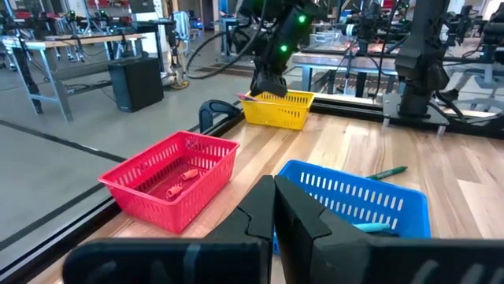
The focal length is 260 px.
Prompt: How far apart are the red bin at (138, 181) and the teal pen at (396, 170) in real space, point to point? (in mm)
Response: Close to 380 mm.

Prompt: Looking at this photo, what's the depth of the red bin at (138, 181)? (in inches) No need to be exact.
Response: About 13 in.

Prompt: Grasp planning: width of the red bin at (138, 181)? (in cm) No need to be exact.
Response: Roughly 15 cm.

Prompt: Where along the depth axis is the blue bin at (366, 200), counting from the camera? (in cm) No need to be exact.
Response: Close to 29 cm.

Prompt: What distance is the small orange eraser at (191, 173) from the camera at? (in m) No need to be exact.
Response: The small orange eraser at (191, 173) sits about 0.38 m away.

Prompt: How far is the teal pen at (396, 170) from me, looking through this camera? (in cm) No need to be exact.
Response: Around 39 cm.

